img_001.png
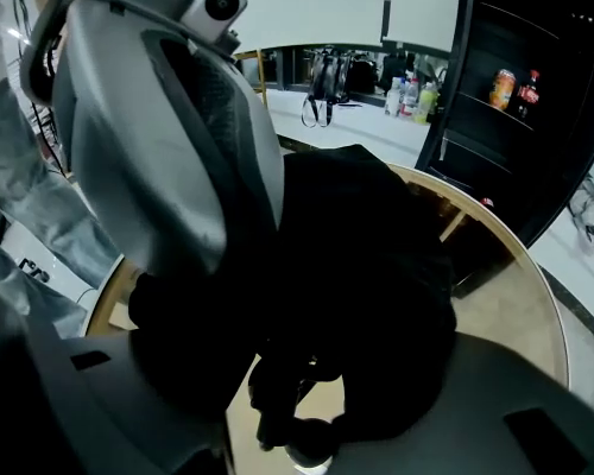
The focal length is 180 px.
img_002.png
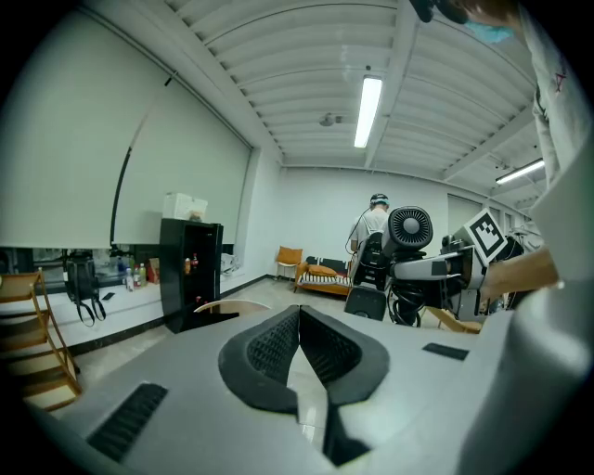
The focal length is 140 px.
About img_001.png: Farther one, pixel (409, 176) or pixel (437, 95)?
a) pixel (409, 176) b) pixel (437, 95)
b) pixel (437, 95)
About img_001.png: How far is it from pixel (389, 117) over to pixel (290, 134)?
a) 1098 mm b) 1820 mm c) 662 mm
c) 662 mm
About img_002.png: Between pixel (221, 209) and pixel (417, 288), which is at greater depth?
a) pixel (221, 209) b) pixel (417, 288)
a) pixel (221, 209)
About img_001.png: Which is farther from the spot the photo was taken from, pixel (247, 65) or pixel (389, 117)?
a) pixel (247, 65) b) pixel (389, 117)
a) pixel (247, 65)
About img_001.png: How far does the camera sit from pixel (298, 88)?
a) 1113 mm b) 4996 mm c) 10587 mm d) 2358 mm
a) 1113 mm
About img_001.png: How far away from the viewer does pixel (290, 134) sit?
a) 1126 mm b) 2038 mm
a) 1126 mm
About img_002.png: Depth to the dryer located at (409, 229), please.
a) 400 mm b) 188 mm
b) 188 mm
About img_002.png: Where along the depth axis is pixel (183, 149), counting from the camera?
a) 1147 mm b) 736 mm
a) 1147 mm
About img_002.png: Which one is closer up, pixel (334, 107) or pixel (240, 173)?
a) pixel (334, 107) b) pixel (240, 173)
a) pixel (334, 107)
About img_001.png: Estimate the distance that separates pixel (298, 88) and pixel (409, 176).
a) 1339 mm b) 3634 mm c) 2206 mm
a) 1339 mm
